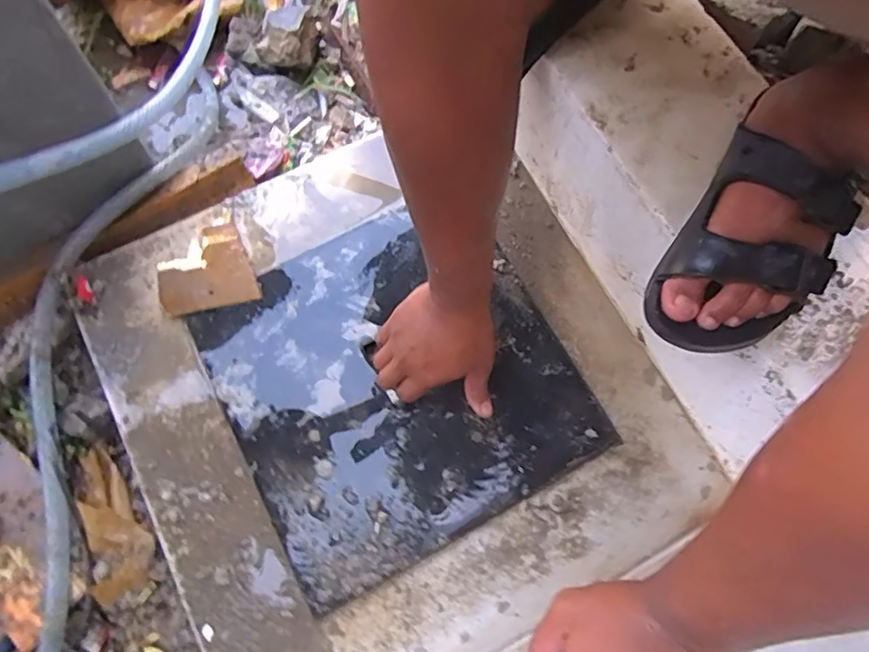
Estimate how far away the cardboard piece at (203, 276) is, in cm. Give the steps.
Edges: (157, 292), (250, 259)
Actual size: about 10.6 cm
Apparent size = sqrt((250 - 157)^2 + (292 - 259)^2) = 99 px
Focal length: about 560 px
Depth = focal length * actual size / apparent size = 560 * 10.6 / 99 = 60.0 cm
